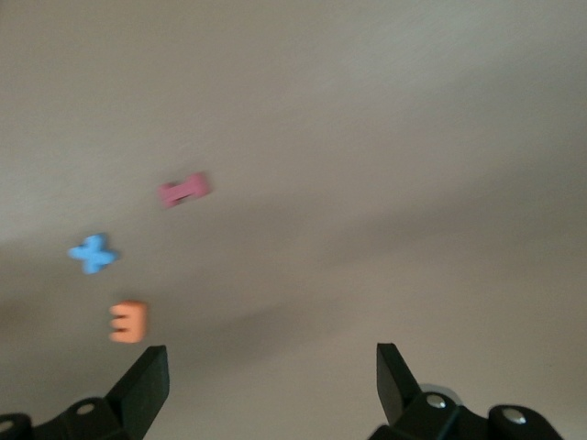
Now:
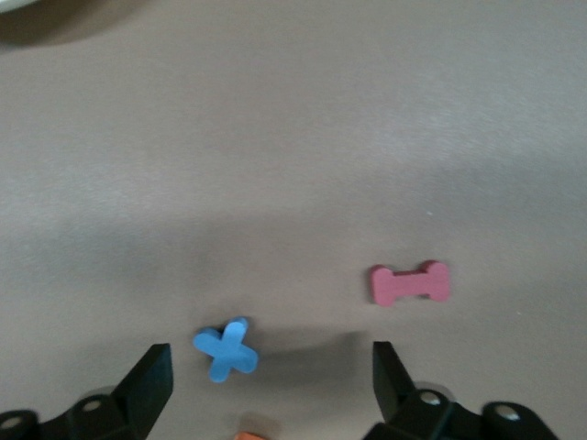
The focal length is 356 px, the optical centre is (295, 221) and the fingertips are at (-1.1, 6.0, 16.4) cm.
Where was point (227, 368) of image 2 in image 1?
[94, 264]
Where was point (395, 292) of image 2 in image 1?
[170, 198]
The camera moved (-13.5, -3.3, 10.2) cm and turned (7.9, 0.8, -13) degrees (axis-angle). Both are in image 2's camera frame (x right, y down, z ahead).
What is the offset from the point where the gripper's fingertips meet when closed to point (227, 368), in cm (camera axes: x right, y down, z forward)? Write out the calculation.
Match in image 1: (94, 264)
Lens distortion: small
With the camera's turn undone = (94, 264) rotated by (-7.9, -0.8, 13) degrees = (74, 266)
Disparity in x = 74 − 227 = -153 px
Pixels from centre = 74 − 295 = -221 px
Depth = (focal length × move right − pixels from centre × move ahead) ÷ disparity = (356 × (-13.5) − (-221) × 10.2) ÷ (-153) = (-4806 − (-2254.2)) ÷ (-153) = -2551.8 ÷ (-153) = 16.7 cm
Right of the camera = (x − centre x) × depth ÷ focal length = (227 − 295) × 16.7 ÷ 356 = -3.2 cm
Down from the camera = (y − centre y) × depth ÷ focal length = (368 − 221) × 16.7 ÷ 356 = 6.9 cm
Offset = (right, down, depth) − fingertips = (-3.2, 6.9, 16.7) − (-1.1, 6.0, 16.4) = (-2.1, 0.9, 0.3) cm
If I closed now, would that point be between the fingertips? maybe
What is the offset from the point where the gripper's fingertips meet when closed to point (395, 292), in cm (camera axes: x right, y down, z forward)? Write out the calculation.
Match in image 1: (170, 198)
Lens distortion: small
With the camera's turn undone = (170, 198) rotated by (-7.9, -0.8, 13) degrees = (168, 219)
Disparity in x = 168 − 395 = -227 px
Pixels from centre = 168 − 295 = -127 px
Depth = (focal length × move right − pixels from centre × move ahead) ÷ disparity = (356 × (-13.5) − (-127) × 10.2) ÷ (-227) = (-4806 − (-1295.4)) ÷ (-227) = -3510.6 ÷ (-227) = 15.5 cm
Right of the camera = (x − centre x) × depth ÷ focal length = (395 − 295) × 15.5 ÷ 356 = 4.4 cm
Down from the camera = (y − centre y) × depth ÷ focal length = (292 − 221) × 15.5 ÷ 356 = 3.1 cm
Offset = (right, down, depth) − fingertips = (4.4, 3.1, 15.5) − (-1.1, 6.0, 16.4) = (5.5, -2.9, -0.9) cm
If I closed now, would that point be between the fingertips? no
